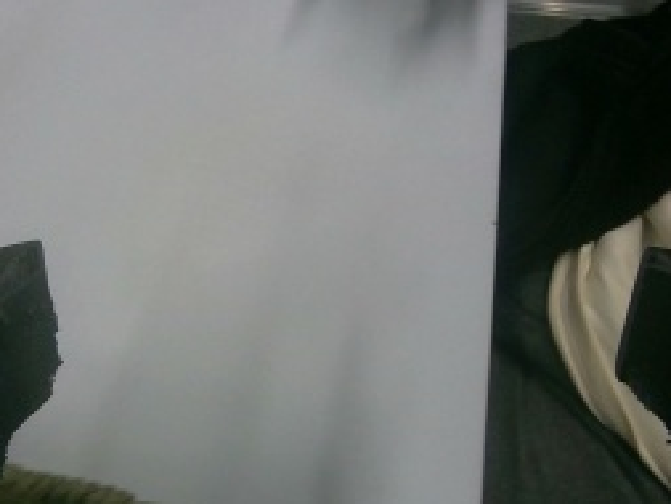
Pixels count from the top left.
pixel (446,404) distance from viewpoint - 28 cm.
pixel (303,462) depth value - 26 cm.
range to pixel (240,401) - 28 cm.
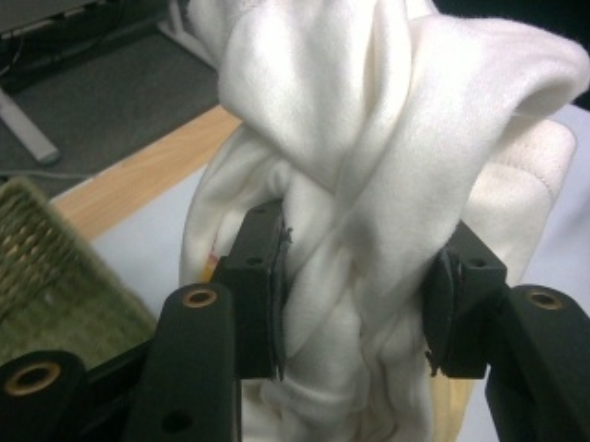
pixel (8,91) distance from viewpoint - 156 cm.
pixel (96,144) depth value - 142 cm.
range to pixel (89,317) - 35 cm.
